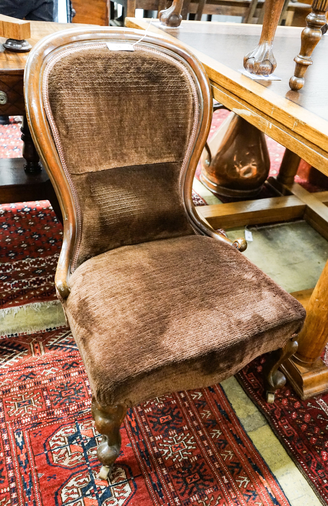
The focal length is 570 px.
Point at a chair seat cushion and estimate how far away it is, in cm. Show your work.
Pixel: (174, 316)
Endpoints: (73, 330), (297, 302)
Size in the image = √((297 − 73)² + (330 − 302)²) = 226 px
Physical size ≈ 47.6 cm
Distance from the camera = focal length × physical size / size in the image = 570 × 47.6 / 226 = 120.1 cm
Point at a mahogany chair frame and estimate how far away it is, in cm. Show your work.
Pixel: (67, 197)
Endpoints: (88, 30), (106, 476)
Size in the image = √((106 − 88)² + (476 − 30)²) = 446 px
Physical size ≈ 99.1 cm
Distance from the camera = focal length × physical size / size in the image = 570 × 99.1 / 446 = 126.7 cm
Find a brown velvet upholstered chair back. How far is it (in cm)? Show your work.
Pixel: (118, 136)
Endpoints: (106, 29), (130, 243)
Size in the image = √((130 − 106)² + (243 − 29)²) = 215 px
Physical size ≈ 50.2 cm
Distance from the camera = focal length × physical size / size in the image = 570 × 50.2 / 215 = 133.1 cm
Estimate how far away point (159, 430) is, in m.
1.376
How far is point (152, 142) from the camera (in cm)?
138.0
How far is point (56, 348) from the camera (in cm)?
153.6
